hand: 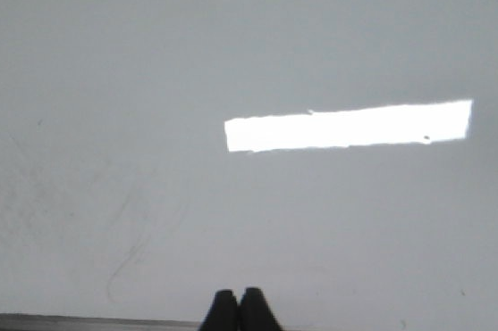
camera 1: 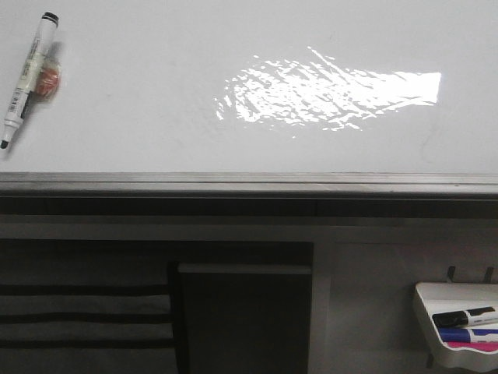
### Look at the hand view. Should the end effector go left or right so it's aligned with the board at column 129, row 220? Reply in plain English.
left

